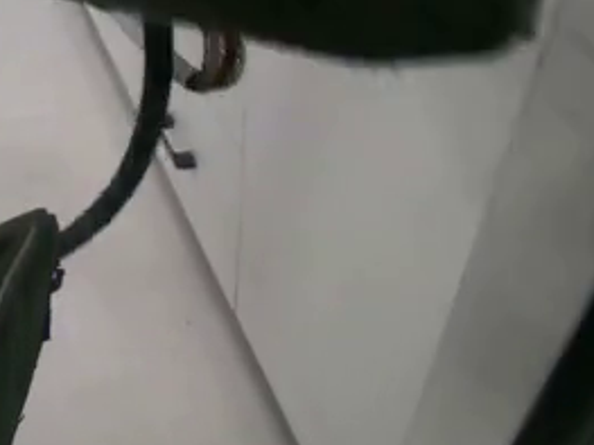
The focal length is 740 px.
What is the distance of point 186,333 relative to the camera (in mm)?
923

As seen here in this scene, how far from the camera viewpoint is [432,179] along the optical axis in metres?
0.351

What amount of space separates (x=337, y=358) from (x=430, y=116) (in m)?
0.211

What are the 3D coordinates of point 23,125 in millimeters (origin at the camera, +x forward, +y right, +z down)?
(1225, -453, -160)

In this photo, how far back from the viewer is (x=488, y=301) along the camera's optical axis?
0.327 meters

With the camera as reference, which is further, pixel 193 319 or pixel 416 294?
pixel 193 319

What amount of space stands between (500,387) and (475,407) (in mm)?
27

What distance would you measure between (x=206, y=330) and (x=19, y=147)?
491 mm

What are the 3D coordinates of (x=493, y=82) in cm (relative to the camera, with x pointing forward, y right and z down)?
(29.9, 7.9, -5.6)

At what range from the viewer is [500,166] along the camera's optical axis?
0.303m

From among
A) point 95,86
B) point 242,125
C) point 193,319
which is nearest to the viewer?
point 242,125

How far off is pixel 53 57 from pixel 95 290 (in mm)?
609

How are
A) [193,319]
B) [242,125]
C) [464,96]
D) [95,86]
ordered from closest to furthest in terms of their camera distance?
1. [464,96]
2. [242,125]
3. [193,319]
4. [95,86]

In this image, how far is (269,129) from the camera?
0.542 metres

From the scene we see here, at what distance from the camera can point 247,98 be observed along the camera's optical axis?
1.880 feet

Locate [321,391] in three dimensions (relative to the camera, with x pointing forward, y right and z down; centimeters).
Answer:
(54.1, 1.8, 12.5)

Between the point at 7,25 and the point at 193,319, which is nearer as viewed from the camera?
the point at 193,319

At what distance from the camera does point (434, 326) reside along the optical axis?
1.219 feet

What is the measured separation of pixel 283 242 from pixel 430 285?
196mm

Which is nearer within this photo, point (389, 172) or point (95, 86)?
point (389, 172)

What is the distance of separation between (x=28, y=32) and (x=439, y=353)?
130.5 cm

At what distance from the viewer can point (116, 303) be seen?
952 millimetres

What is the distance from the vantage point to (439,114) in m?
0.338
